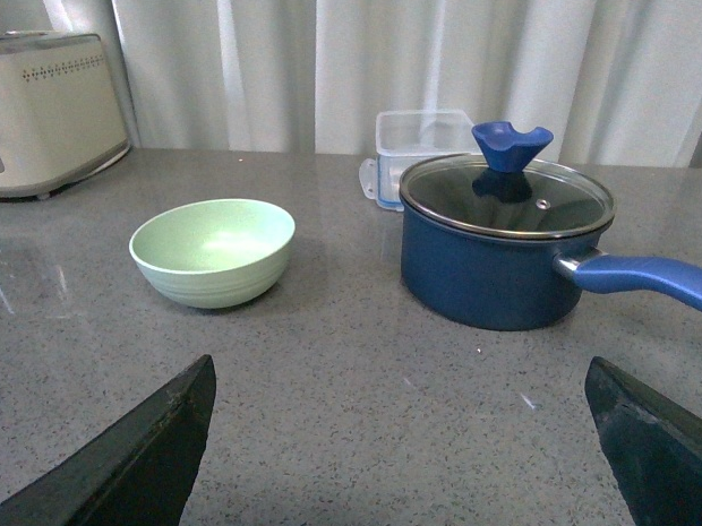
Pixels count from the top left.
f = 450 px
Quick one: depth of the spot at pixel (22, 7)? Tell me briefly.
Approximately 68.0 cm.
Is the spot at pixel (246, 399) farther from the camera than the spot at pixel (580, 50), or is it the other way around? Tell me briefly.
The spot at pixel (580, 50).
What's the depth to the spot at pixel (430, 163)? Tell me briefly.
Depth: 41.9 cm.
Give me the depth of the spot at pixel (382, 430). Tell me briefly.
Approximately 27.2 cm.
